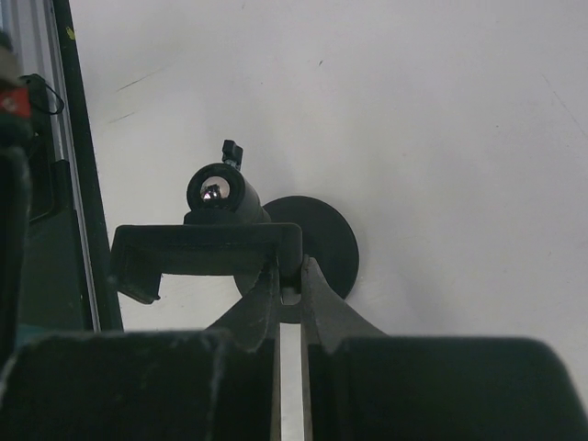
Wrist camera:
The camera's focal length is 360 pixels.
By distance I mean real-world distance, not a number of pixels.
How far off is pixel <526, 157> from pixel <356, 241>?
Looks like 6.4in.
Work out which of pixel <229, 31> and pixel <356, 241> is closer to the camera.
Closer: pixel <356, 241>
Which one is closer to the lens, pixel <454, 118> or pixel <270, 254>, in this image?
The closer one is pixel <270, 254>.
